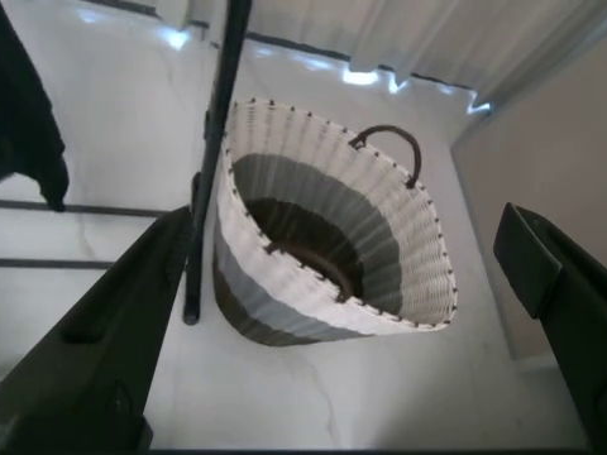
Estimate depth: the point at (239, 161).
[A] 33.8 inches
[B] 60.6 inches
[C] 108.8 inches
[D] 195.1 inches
A
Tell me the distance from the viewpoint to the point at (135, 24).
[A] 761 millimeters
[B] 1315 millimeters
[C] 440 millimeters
B
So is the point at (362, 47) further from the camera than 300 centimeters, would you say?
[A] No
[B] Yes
A
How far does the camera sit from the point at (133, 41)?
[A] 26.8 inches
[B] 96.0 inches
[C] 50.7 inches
C
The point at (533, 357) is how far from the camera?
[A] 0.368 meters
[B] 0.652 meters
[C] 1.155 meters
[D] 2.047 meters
C
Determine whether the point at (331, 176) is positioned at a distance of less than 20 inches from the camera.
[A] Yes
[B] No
B
